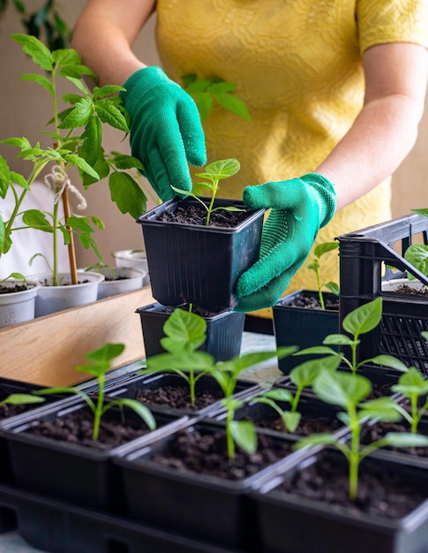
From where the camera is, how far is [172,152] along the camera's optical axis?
107 centimetres

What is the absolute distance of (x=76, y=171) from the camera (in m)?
3.30

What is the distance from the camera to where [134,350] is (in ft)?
4.18

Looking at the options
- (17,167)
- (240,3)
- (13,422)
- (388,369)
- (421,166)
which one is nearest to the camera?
(13,422)

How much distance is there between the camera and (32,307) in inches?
45.8

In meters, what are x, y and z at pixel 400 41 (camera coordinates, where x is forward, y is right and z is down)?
(1.26, 0.33, -0.41)

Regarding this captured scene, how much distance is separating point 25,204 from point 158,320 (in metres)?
0.86

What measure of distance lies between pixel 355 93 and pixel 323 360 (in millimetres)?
971

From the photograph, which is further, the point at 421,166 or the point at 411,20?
the point at 421,166

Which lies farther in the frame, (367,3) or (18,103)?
(18,103)

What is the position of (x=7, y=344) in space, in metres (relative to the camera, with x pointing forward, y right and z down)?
(1.07, -0.31, 0.10)

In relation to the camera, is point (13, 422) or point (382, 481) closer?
point (382, 481)

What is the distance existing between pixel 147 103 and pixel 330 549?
792 mm

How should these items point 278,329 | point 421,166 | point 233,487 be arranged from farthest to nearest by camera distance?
1. point 421,166
2. point 278,329
3. point 233,487

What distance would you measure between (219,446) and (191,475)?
90 millimetres

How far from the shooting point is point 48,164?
2812mm

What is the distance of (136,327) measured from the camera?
4.24 feet

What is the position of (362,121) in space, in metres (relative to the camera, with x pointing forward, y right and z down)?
(1.23, 0.26, -0.27)

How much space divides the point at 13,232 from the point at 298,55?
31.1 inches

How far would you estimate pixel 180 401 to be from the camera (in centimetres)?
81

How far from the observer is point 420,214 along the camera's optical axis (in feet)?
3.31

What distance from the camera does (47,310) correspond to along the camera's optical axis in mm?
1256

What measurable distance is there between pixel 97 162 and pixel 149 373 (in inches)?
17.3
